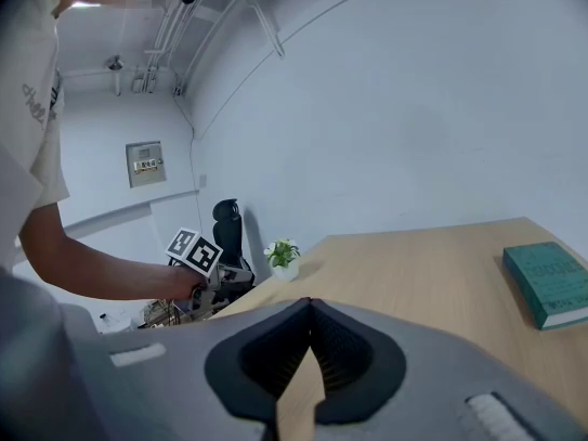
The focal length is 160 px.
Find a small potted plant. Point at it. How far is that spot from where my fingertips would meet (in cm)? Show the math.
Where the fingertips would meet: at (300, 300), depth ≈ 10.7 cm
Small potted plant: at (283, 253), depth ≈ 52.6 cm
Ahead = object depth − fingertip depth = 52.6 − 10.7 = 41.9 cm
Right of the fingertips ≈ -8.3 cm
Down from the fingertips ≈ 4.4 cm
Straight-line distance = √(ahead² + right² + down²) = √(41.9² + (-8.3)² + 4.4²) = 42.9 cm
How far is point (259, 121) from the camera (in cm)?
107.8
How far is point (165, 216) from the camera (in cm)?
160.1
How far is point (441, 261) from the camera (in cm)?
38.7
